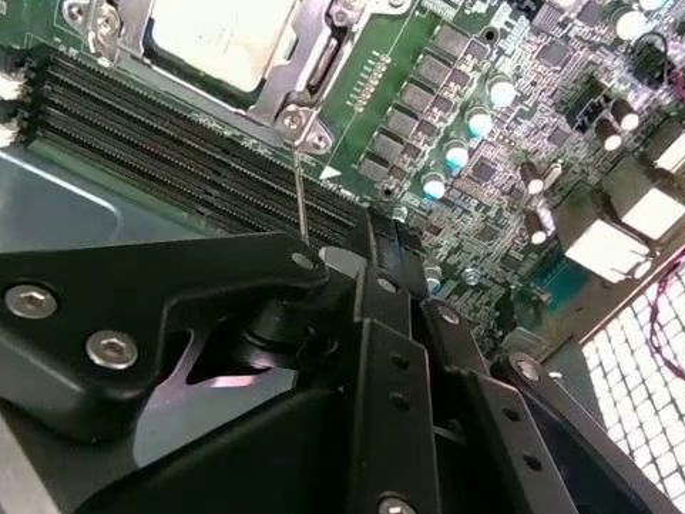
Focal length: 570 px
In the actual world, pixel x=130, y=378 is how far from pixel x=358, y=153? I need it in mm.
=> Estimated: 158 mm.
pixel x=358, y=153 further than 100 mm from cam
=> Yep.
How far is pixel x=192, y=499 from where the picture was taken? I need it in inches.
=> Depth: 2.4 in.
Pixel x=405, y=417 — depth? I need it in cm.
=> The camera is 7.8 cm from pixel x=405, y=417.
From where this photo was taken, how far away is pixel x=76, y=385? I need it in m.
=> Estimated at 0.065 m.
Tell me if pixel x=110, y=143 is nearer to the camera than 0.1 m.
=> Nope.
